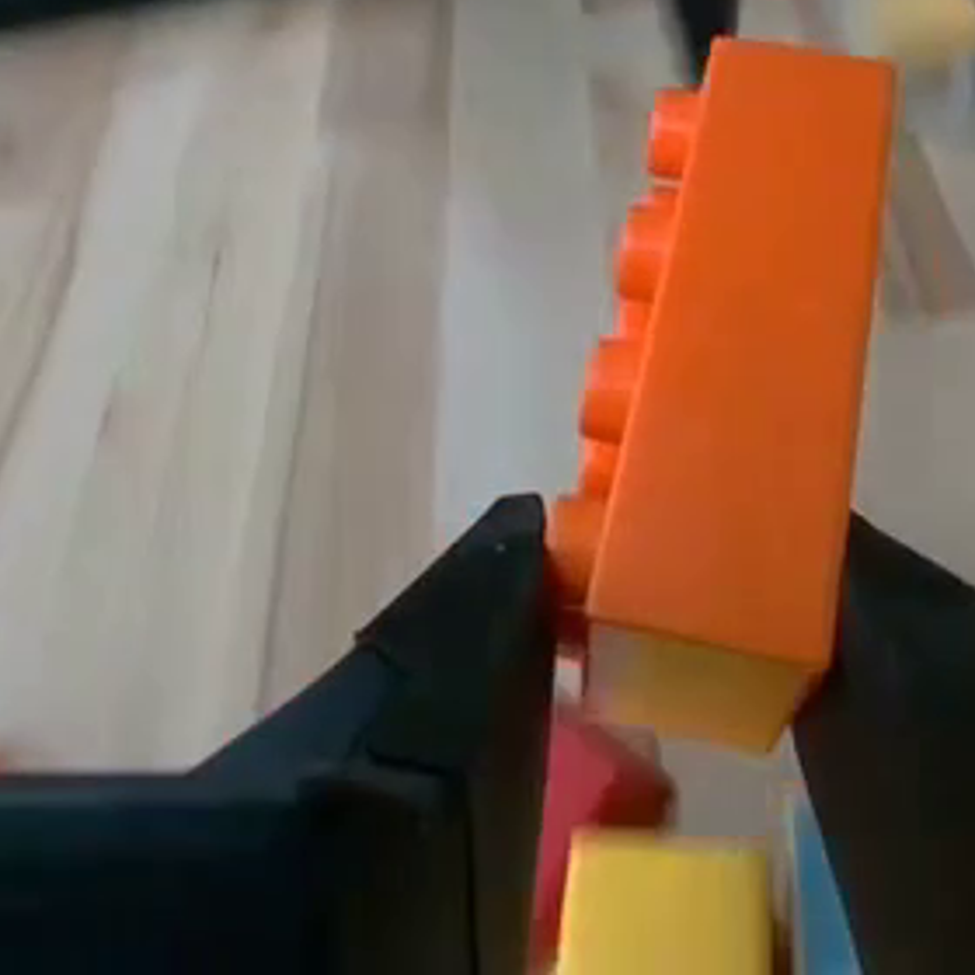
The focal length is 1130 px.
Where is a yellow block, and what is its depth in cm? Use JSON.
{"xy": [663, 893], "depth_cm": 16.3}
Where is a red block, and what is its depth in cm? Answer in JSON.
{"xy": [607, 788], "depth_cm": 17.5}
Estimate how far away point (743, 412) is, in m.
0.096
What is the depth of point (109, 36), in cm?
41.8
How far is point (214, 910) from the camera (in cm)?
3.6
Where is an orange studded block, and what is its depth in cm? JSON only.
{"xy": [701, 517], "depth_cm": 9.1}
